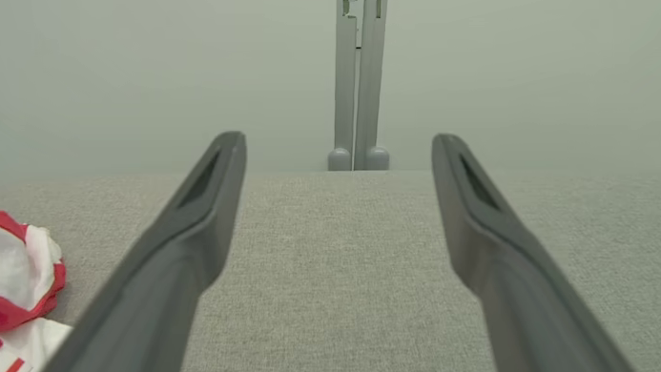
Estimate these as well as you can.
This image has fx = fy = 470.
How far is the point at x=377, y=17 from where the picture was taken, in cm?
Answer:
About 71 cm.
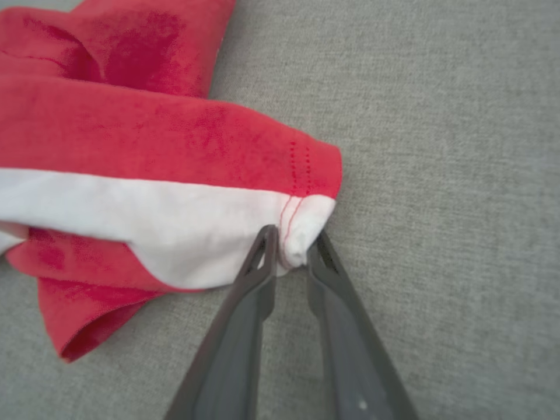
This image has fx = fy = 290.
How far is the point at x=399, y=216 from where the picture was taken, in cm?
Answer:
About 10 cm.
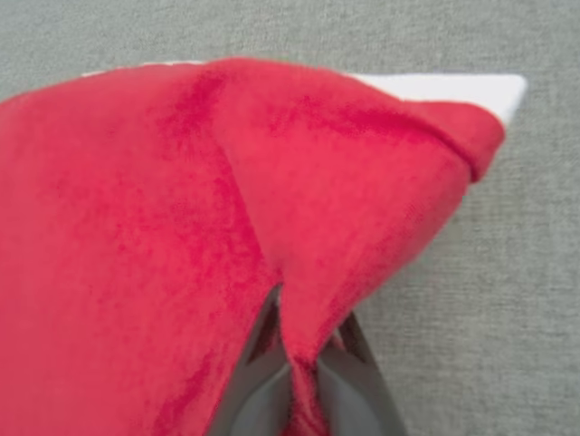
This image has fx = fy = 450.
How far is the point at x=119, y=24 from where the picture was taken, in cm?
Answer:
About 23 cm.
